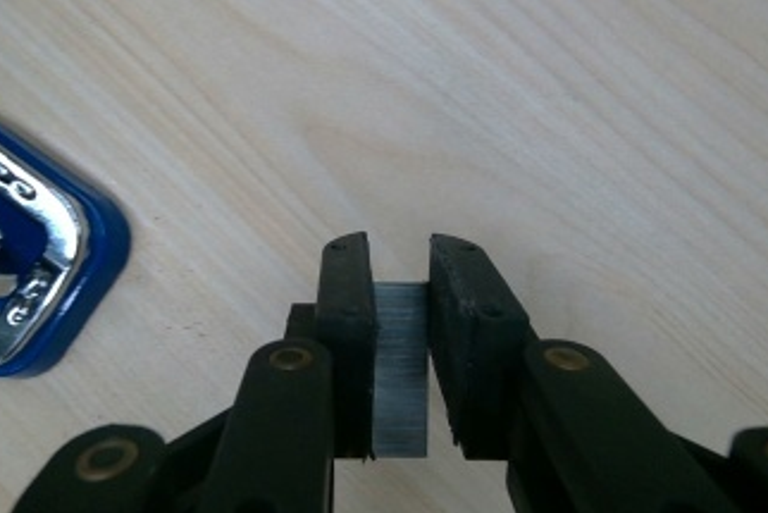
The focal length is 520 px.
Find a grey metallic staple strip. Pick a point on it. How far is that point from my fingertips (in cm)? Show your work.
Where the fingertips would meet: pixel (395, 275), depth ≈ 11.2 cm
Grey metallic staple strip: pixel (399, 363), depth ≈ 9.6 cm
Ahead = object depth - fingertip depth = 9.6 - 11.2 = -1.6 cm
Right of the fingertips ≈ -0.1 cm
Down from the fingertips ≈ 1.5 cm
Distance = √(ahead² + right² + down²) = √((-1.6)² + (-0.1)² + 1.5²) = 2.2 cm
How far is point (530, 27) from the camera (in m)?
0.15
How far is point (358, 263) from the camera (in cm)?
9.1
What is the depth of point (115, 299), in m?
0.15
